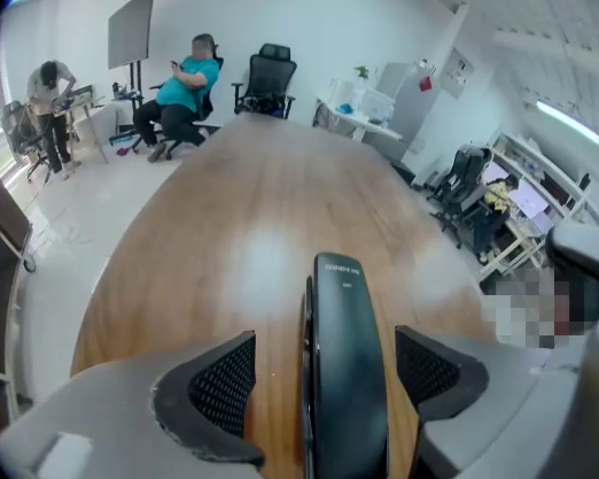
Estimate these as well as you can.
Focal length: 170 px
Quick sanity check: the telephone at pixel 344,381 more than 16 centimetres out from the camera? no
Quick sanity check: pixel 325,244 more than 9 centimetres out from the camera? yes
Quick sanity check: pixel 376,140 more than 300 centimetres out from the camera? no
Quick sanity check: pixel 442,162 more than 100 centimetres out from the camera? yes
